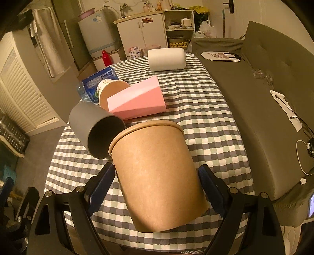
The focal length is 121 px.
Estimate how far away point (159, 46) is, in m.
1.382
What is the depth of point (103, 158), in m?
0.169
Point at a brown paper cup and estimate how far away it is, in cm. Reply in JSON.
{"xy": [157, 172], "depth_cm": 8.1}
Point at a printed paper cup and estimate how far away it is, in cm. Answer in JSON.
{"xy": [110, 90], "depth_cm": 20.1}
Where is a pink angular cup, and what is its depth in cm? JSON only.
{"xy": [137, 100], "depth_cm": 18.4}
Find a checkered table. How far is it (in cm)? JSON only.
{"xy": [208, 125], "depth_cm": 18.6}
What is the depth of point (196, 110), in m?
0.210
